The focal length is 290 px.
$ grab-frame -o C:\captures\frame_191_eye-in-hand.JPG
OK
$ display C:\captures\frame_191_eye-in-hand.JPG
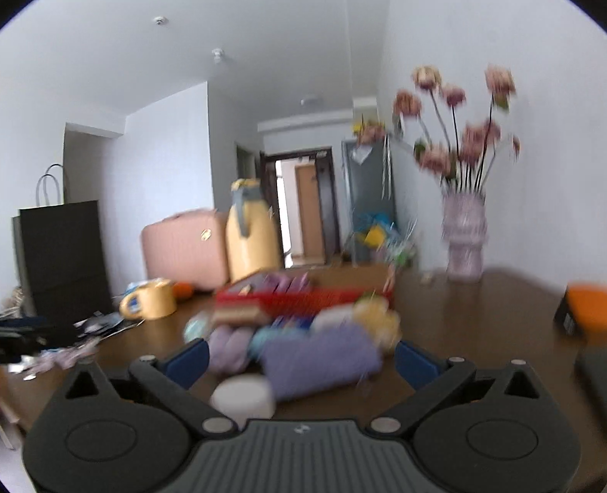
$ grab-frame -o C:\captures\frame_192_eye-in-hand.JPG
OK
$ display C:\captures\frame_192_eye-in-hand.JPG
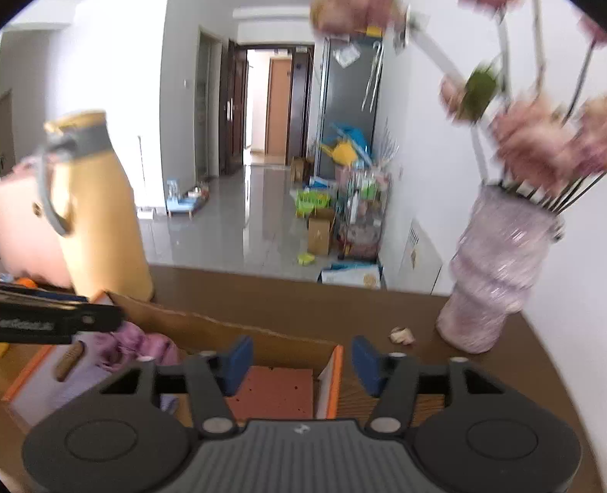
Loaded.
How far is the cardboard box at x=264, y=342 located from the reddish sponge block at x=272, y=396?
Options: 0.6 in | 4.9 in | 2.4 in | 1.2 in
2.4 in
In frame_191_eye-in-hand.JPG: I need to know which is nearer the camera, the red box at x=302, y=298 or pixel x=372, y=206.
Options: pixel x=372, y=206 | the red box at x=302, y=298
the red box at x=302, y=298
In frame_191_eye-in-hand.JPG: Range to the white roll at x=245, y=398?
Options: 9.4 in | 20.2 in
9.4 in
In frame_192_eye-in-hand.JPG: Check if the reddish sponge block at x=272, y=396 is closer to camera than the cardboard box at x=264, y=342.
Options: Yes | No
Yes
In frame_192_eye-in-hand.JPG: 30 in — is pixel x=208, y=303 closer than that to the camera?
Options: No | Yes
Yes
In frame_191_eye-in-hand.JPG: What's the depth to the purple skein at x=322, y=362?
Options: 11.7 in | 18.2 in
11.7 in
